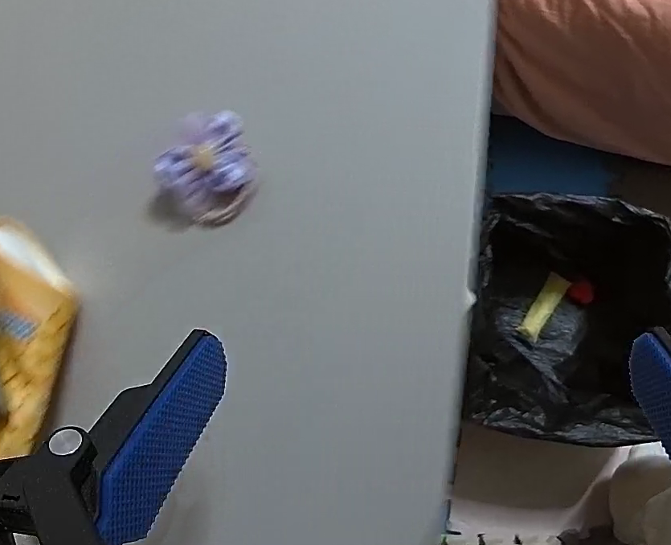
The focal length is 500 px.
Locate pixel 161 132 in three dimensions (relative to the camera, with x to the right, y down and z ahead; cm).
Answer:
(-8.7, -6.5, 22.6)

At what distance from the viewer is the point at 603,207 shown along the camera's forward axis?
2.272ft

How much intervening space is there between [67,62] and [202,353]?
0.252m

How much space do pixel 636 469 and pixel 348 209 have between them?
2.419ft

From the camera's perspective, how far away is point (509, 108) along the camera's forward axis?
81.9cm

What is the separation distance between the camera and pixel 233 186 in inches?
7.89

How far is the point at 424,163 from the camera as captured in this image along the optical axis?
19.5cm

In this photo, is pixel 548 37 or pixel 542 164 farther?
pixel 542 164

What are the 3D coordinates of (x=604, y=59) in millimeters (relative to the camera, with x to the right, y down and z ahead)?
(419, -335, 648)

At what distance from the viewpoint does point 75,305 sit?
19.2 cm

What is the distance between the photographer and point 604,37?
612 millimetres

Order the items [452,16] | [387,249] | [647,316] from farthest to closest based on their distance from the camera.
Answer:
[647,316], [452,16], [387,249]

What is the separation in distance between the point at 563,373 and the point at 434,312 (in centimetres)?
76.8

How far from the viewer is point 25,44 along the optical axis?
28.2cm

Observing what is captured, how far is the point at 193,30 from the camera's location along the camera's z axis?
9.65 inches

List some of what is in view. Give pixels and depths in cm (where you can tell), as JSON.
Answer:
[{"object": "grey dresser", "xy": [268, 34], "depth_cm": 23.3}, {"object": "yellow carton", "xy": [19, 315], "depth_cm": 16.1}, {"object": "black-lined trash bin", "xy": [662, 291], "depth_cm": 65.1}, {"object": "yellow wrapper", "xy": [546, 309], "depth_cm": 86.3}, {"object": "purple flower hair tie", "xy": [204, 170]}]

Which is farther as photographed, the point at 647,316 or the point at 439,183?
the point at 647,316

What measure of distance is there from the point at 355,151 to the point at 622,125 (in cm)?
80.2
